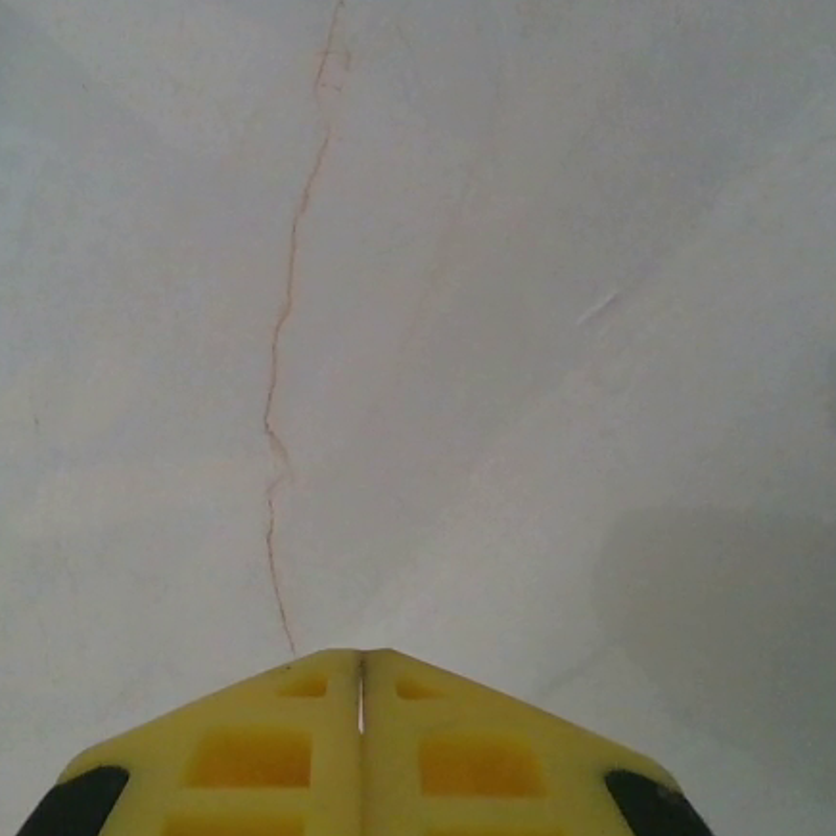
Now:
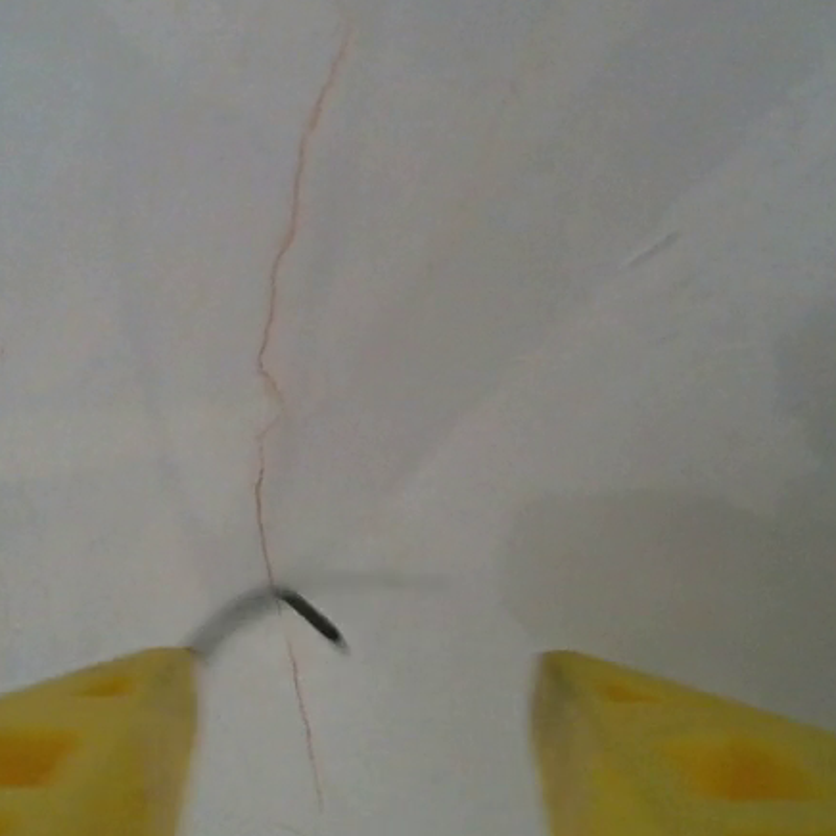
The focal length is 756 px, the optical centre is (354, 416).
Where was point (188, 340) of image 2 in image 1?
[202, 405]
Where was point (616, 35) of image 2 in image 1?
[559, 126]
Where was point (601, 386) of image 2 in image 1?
[565, 436]
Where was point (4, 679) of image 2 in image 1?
[46, 727]
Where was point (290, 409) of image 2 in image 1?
[295, 465]
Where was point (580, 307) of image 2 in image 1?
[543, 366]
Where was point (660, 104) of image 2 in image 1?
[600, 185]
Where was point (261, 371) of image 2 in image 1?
[268, 431]
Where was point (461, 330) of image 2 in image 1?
[441, 390]
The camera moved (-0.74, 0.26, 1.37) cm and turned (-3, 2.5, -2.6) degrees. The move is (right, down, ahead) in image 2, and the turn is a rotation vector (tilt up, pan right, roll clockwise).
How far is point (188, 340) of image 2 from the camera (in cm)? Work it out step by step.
Same point in image 1: (202, 405)
Lens distortion: small
With the camera's turn undone = (202, 405) rotated by (3, -2.5, 2.6) degrees = (169, 357)
Disparity in x = 169 - 188 = -19 px
Pixels from centre = 169 - 354 = -185 px
Depth = (focal length * move right - pixels from centre * move ahead) / disparity = (756 * (-0.74) - (-185) * 1.37) / (-19) = (-559.44 - (-253.45)) / (-19) = -305.99 / (-19) = 16.1 cm
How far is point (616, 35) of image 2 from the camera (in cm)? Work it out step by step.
Same point in image 1: (559, 126)
Lens distortion: small
With the camera's turn undone = (559, 126) rotated by (3, -2.5, 2.6) degrees = (542, 92)
Disparity in x = 542 - 616 = -74 px
Pixels from centre = 542 - 354 = 188 px
Depth = (focal length * move right - pixels from centre * move ahead) / disparity = (756 * (-0.74) - 188 * 1.37) / (-74) = (-559.44 - 257.56) / (-74) = -817 / (-74) = 11.0 cm
